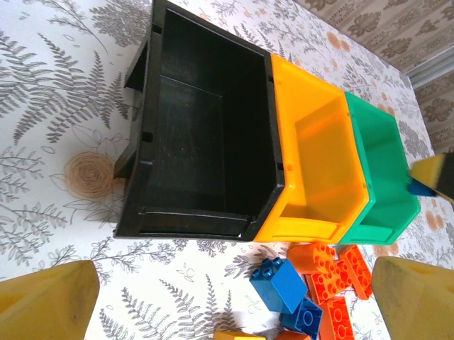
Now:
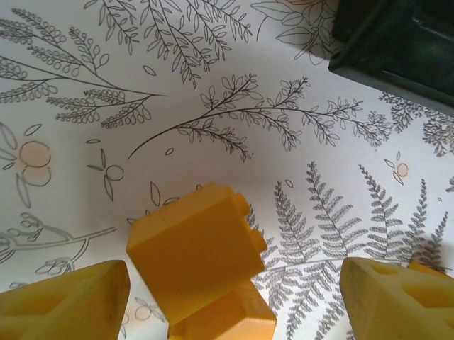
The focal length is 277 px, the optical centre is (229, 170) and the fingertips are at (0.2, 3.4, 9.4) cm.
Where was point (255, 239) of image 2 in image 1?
out of view
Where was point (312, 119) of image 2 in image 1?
[118, 260]
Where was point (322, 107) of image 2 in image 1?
[124, 251]
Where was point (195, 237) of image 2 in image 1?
out of view
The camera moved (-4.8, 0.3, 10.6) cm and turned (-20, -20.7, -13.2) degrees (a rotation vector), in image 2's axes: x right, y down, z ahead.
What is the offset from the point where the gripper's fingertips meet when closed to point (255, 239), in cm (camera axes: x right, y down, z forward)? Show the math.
Same point in image 1: out of view, so can't triangulate
Depth by eye ≈ 9.6 cm
Right of the camera = (x − centre x) × depth / focal length = (255 − 229) × 9.6 / 277 = 0.9 cm
Down from the camera = (y − centre y) × depth / focal length = (239 − 170) × 9.6 / 277 = 2.4 cm
Offset = (right, down, depth) − fingertips = (0.9, 2.4, 9.6) − (0.2, 3.4, 9.4) = (0.7, -1.0, 0.2) cm
Is that point where the fingertips would close? maybe
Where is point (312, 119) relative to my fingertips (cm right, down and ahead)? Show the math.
Same point in image 1: (118, 260)
Lens distortion: small
Corrected for the turn = (118, 260) rotated by (20, 20.7, 13.2) degrees = (221, 144)
Parallax in x = 221 − 312 = -91 px
Pixels from centre = 221 − 229 = -8 px
Depth = (focal length × move right − pixels from centre × move ahead) / parallax = (277 × (-4.8) − (-8) × 10.6) / (-91) = (-1329.6 − (-84.8)) / (-91) = -1244.8 / (-91) = 13.7 cm
Right of the camera = (x − centre x) × depth / focal length = (312 − 229) × 13.7 / 277 = 4.1 cm
Down from the camera = (y − centre y) × depth / focal length = (119 − 170) × 13.7 / 277 = -2.5 cm
Offset = (right, down, depth) − fingertips = (4.1, -2.5, 13.7) − (0.2, 3.4, 9.4) = (3.9, -5.9, 4.3) cm
Is that point where the fingertips would close? no
